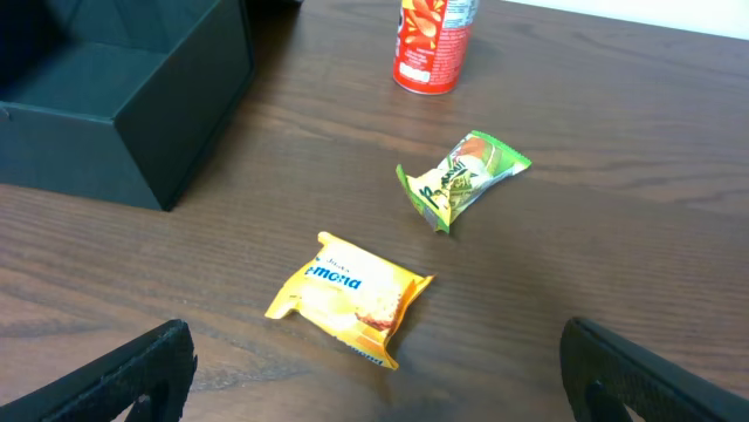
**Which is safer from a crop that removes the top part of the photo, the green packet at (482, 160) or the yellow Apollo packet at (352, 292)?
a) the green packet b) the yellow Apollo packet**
b)

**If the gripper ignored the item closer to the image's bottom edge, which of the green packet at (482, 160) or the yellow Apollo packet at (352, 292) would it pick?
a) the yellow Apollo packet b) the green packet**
b)

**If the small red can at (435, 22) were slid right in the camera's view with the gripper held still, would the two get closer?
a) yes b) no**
b)

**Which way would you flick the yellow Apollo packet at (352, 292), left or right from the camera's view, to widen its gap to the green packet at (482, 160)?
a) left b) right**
a)

